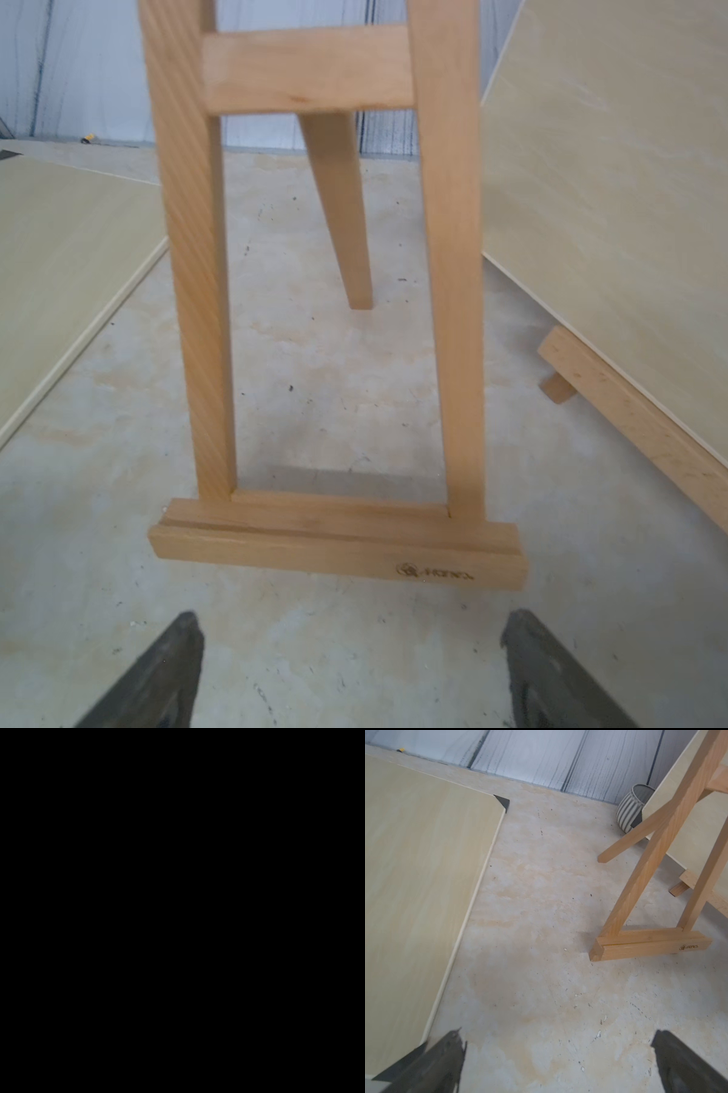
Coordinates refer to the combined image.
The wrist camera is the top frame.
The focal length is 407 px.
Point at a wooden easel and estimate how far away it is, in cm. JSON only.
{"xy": [197, 315], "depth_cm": 16.6}
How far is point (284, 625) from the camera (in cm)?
23.1
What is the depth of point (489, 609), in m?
0.23
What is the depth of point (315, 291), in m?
0.36
